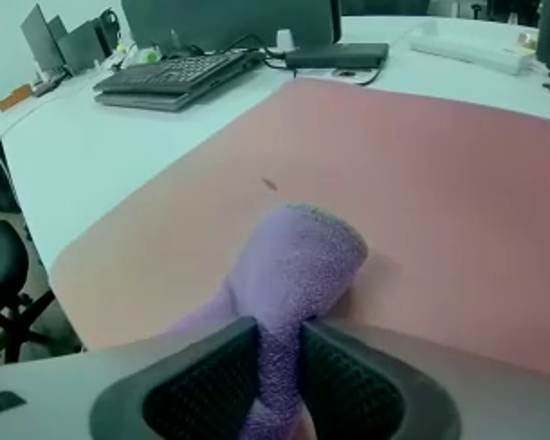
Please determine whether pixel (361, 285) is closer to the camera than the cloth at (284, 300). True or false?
false

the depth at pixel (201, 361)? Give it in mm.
~77mm

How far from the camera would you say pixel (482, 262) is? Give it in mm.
~143mm

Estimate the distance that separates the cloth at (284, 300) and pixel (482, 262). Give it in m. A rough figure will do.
~0.13m

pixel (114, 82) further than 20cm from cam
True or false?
true

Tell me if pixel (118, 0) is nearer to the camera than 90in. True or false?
false

